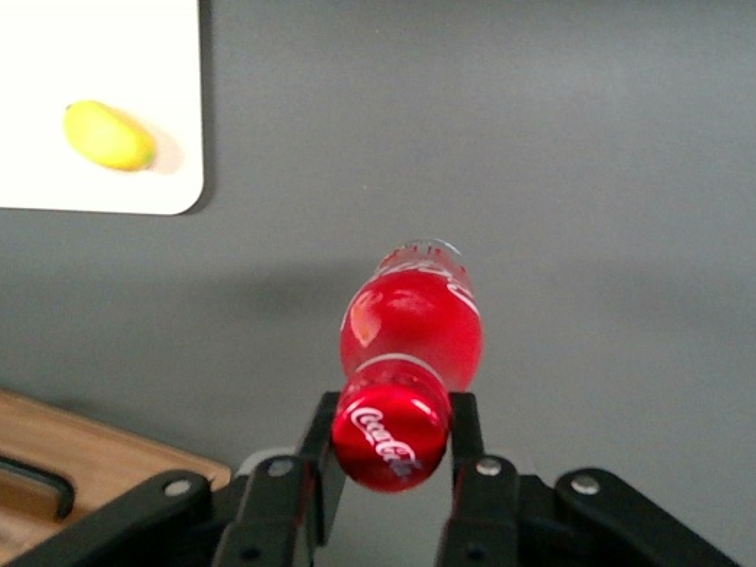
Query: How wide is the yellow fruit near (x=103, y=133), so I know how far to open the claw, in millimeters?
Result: 50 mm.
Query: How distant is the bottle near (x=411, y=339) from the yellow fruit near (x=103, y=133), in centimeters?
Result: 43.5 cm.
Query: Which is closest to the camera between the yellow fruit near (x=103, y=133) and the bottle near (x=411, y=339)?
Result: The bottle.
